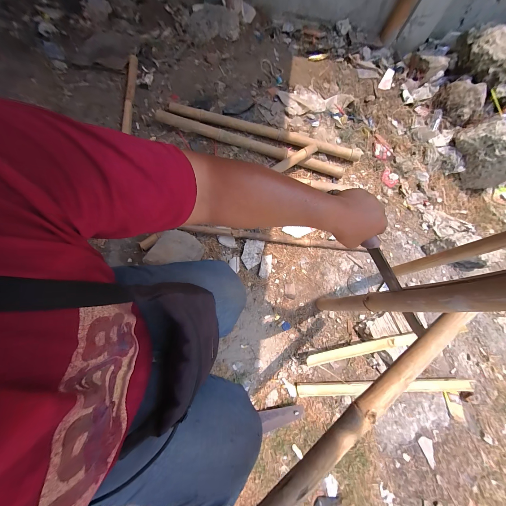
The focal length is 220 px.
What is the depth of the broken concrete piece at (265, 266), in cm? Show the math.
Edges: (267, 254), (263, 278)
Physical size ~ 10.2 cm
Apparent size = sqrt((267 - 263)**2 + (278 - 254)**2) = 24 px
Depth = focal length * physical size / apparent size = 220 * 10.2 / 24 = 93.5 cm
